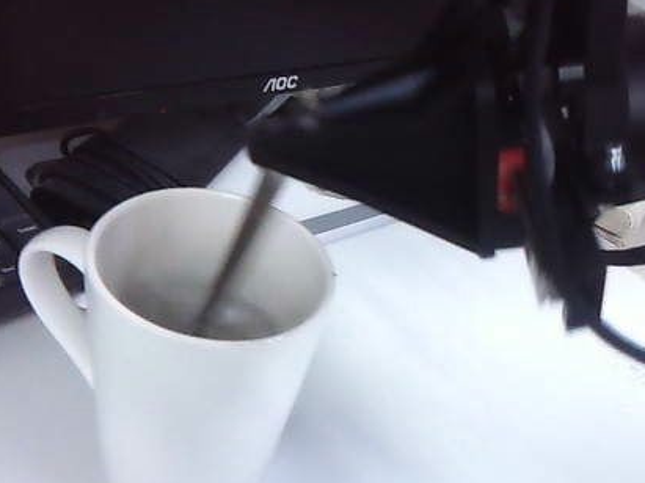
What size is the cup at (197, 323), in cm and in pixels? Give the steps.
Actual size ≈ 12.2 cm
Endpoints: (142, 194), (261, 471)
Apparent size = √((261 − 142)² + (471 − 194)²) = 301 px
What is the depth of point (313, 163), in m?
0.23
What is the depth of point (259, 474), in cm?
30.9
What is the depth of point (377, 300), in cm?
44.5
